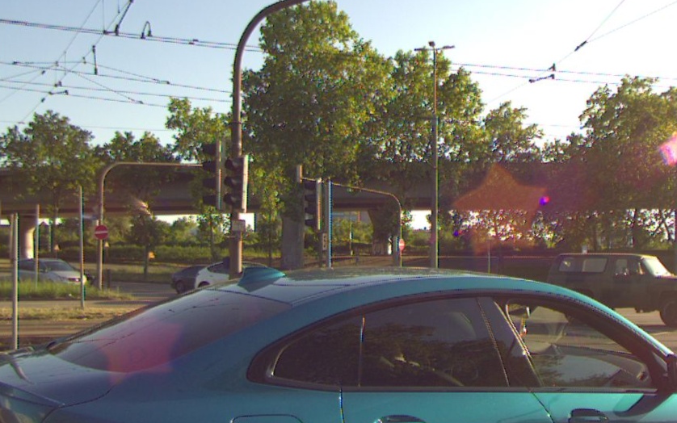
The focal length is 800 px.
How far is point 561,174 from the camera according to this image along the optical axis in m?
73.2

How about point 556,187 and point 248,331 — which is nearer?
point 248,331

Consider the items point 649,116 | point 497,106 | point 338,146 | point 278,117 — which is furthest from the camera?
point 497,106

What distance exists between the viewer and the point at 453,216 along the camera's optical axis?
7867 centimetres

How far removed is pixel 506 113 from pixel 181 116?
36030 mm

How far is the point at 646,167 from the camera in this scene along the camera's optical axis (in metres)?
66.6

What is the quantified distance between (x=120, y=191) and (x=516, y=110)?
3878cm

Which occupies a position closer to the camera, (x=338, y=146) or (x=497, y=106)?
(x=338, y=146)

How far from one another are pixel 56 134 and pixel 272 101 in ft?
119

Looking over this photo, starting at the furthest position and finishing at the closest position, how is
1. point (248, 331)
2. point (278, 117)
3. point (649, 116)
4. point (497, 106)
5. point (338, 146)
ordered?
point (497, 106), point (649, 116), point (338, 146), point (278, 117), point (248, 331)

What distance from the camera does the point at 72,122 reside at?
76.6m

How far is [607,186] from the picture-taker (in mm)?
68345

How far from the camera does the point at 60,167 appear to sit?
249ft

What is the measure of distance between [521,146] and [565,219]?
27.1ft

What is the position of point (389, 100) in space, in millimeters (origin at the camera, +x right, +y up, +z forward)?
(3596, 7308, 55136)

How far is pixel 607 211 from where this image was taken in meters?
67.5

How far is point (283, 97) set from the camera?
159 feet

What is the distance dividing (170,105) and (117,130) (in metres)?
7.82

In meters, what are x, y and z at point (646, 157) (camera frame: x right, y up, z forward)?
(28.02, 4.73, 71.73)

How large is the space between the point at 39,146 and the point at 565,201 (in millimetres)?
47929

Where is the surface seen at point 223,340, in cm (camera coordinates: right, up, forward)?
(-38, -41, 261)

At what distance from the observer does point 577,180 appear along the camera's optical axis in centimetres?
7246

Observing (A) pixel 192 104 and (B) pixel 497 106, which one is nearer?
(A) pixel 192 104
